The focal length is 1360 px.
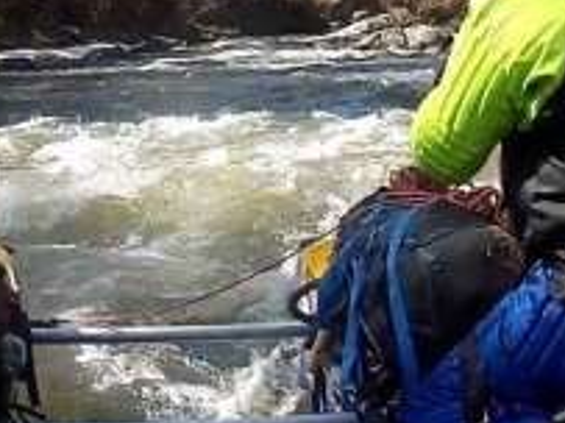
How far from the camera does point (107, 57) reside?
3940 centimetres

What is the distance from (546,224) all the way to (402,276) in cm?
55

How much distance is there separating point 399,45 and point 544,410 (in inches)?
1351

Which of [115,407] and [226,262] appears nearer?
[115,407]

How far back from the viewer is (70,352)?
6703mm

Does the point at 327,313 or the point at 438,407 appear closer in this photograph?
the point at 438,407

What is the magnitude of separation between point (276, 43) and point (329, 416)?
4832 centimetres

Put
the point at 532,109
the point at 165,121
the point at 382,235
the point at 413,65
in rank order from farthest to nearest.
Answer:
1. the point at 413,65
2. the point at 165,121
3. the point at 382,235
4. the point at 532,109

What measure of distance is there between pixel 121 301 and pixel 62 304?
340 mm

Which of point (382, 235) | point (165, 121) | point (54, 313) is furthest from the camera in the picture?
point (165, 121)

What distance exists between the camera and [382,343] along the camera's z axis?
3.91m

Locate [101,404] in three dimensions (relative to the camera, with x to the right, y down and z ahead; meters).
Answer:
(-0.79, 0.85, 5.98)

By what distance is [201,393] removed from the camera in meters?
6.04

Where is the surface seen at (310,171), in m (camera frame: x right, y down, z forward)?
(0.24, -0.36, 12.14)

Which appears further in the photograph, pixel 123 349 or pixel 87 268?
pixel 87 268

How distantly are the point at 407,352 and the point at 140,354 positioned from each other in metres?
3.17

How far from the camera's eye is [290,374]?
6095 millimetres

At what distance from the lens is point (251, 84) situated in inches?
922

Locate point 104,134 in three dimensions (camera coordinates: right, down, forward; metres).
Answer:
(-2.10, -0.90, 15.93)

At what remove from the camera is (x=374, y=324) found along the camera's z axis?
3.94 meters

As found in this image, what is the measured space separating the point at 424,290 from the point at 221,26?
6358 centimetres

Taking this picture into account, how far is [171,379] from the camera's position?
6.26 m

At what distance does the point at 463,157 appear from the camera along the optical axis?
3477mm
